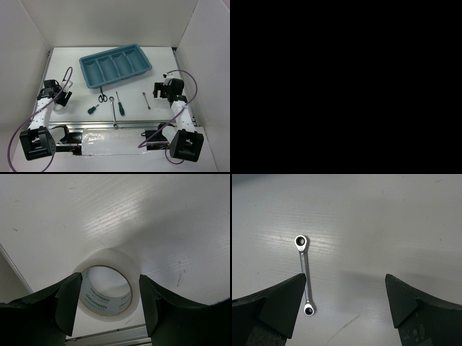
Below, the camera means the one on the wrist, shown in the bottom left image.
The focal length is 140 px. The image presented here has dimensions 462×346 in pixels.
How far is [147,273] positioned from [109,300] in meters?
0.077

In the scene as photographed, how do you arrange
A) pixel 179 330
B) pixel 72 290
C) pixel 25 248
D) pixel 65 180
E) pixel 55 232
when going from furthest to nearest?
pixel 25 248 > pixel 55 232 > pixel 65 180 > pixel 72 290 > pixel 179 330

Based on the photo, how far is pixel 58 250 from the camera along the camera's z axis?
9.09 inches

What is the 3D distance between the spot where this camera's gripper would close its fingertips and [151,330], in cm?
7.0

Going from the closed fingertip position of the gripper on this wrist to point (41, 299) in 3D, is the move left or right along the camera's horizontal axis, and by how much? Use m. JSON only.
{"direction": "left", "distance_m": 0.034}

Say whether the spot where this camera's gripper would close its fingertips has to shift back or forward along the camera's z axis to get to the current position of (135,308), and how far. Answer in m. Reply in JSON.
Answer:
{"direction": "forward", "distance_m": 0.037}

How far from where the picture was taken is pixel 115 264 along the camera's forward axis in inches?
6.80

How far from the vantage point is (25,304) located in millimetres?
63

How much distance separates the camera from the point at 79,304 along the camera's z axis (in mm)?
204

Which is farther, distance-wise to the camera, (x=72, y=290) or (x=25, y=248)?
(x=25, y=248)

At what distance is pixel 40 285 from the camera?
266mm

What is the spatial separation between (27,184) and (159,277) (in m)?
0.236

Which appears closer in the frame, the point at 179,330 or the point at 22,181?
the point at 179,330

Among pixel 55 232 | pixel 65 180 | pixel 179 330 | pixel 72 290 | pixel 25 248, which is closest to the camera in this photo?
pixel 179 330

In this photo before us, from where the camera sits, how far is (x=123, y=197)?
0.183 metres

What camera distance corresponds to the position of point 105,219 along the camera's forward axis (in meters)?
0.198

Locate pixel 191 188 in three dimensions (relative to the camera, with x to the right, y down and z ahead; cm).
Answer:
(9.0, -8.5, 16.4)

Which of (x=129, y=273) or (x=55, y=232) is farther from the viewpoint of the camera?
(x=55, y=232)

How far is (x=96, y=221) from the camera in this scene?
20.1cm

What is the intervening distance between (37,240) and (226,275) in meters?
0.290

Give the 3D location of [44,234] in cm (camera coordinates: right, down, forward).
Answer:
(-11.4, -4.3, 22.6)

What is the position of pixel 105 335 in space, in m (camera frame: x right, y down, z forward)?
(-0.019, 0.155, 0.292)

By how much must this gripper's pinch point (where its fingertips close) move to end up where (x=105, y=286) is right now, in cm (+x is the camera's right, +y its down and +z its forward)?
(-1.0, 2.6, 8.7)

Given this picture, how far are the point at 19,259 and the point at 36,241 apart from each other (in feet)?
0.186

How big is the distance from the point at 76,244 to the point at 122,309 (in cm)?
12.0

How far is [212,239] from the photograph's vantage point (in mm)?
179

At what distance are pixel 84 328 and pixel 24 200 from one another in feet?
0.828
